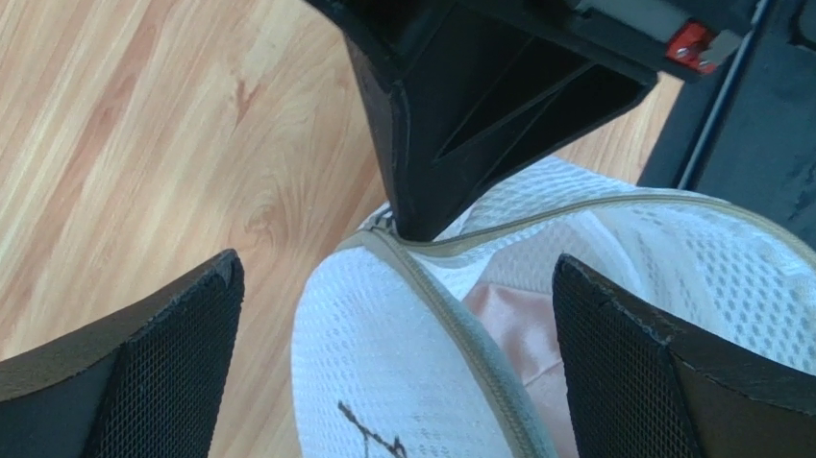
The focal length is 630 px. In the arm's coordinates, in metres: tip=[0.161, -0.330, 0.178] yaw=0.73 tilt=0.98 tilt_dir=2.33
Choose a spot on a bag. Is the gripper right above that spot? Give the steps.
Bag: pixel (426, 416)
Where the gripper would land: (399, 268)
Gap right in the image ≈ 0.007 m
Gap up in the image ≈ -0.039 m
Image right, in the arm's axes = (cos(yaw), sin(yaw)) = (cos(0.73), sin(0.73)) = (0.745, 0.667)
Image up, in the arm's axes = (-sin(yaw), cos(yaw)) = (-0.667, 0.745)
Move = gap right × image right + gap up × image up = 0.007 × (0.745, 0.667) + (-0.039) × (-0.667, 0.745) = (0.031, -0.024) m
Goal = tip + move = (0.161, -0.330) + (0.031, -0.024) = (0.192, -0.354) m
Length of the move = √(0.031² + (-0.024)²) = 0.039 m
Lined up (within 0.02 m)? 0.039 ≥ 0.02, so no
